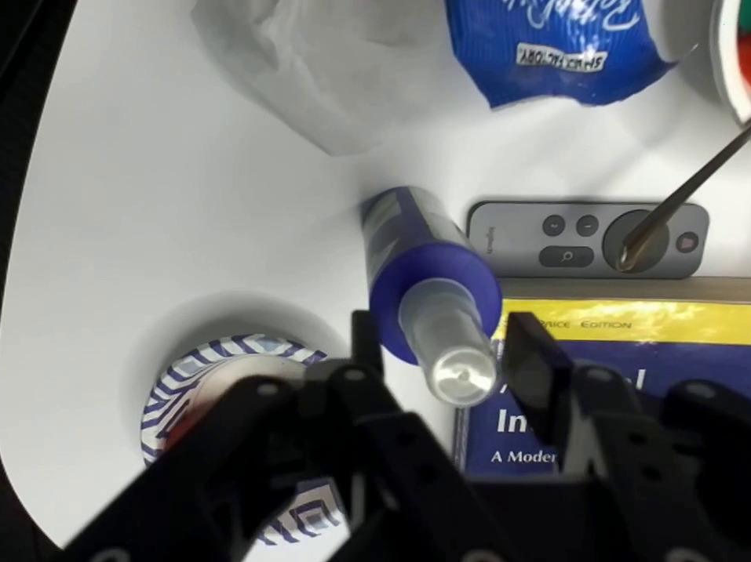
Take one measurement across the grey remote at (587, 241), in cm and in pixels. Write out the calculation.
Physical size ≈ 4.5 cm
Opposite edges: (587, 277), (588, 202)
Apparent size = √((588 − 587)² + (277 − 202)²) = 75 px
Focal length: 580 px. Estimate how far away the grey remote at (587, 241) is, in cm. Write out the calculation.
Distance from the camera = focal length × physical size / apparent size = 580 × 4.5 / 75 = 34.8 cm
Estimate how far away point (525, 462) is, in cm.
35.2
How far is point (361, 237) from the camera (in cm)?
35.2
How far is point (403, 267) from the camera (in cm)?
21.4
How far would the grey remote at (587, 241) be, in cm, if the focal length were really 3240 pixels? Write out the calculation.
Distance from the camera = focal length × physical size / apparent size = 3240 × 4.5 / 75 = 194.4 cm
